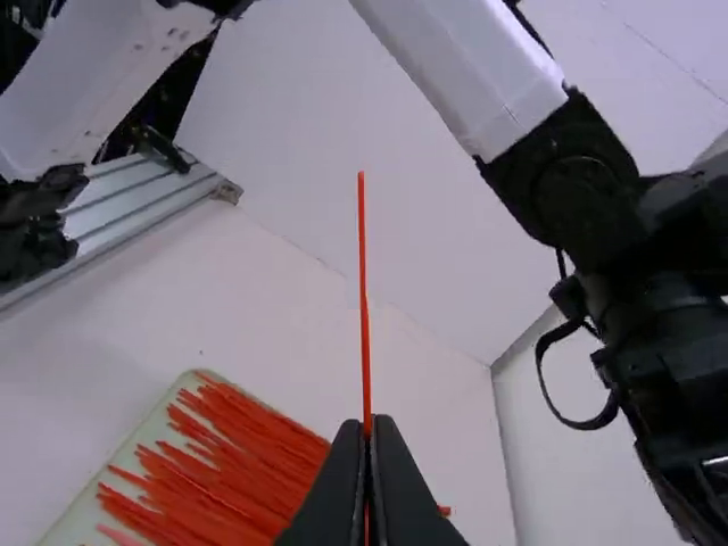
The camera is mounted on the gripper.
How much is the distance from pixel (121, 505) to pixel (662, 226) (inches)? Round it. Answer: It's about 17 in.
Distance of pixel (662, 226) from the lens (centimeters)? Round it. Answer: Depth: 21 cm.
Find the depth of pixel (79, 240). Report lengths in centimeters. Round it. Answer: It's about 51 cm away.
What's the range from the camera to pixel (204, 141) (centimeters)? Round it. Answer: It's 81 cm away.
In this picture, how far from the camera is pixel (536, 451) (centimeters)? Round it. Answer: About 71 cm from the camera.
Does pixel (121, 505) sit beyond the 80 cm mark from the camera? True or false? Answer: False
